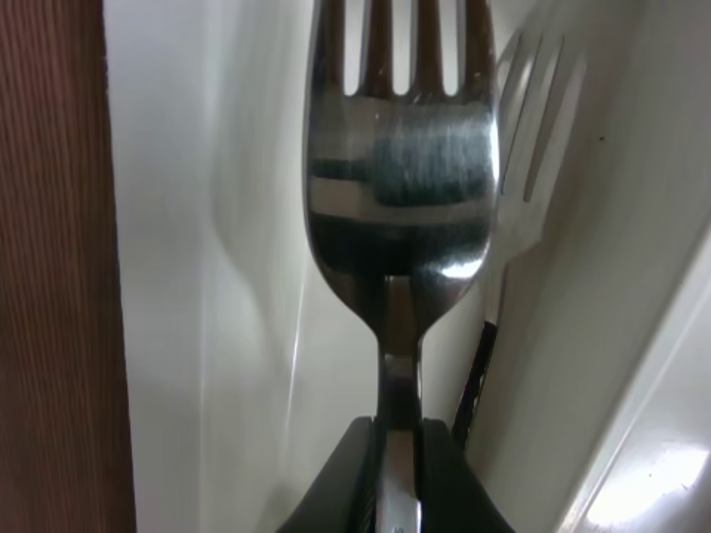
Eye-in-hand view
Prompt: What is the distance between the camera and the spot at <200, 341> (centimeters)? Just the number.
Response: 12.0

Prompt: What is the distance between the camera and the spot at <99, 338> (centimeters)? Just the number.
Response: 18.9

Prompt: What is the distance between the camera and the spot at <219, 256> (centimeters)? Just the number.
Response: 11.5

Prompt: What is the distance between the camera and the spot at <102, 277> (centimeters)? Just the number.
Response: 17.7

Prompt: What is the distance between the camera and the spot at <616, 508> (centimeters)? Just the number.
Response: 17.8

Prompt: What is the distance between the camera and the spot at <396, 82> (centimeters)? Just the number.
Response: 7.2

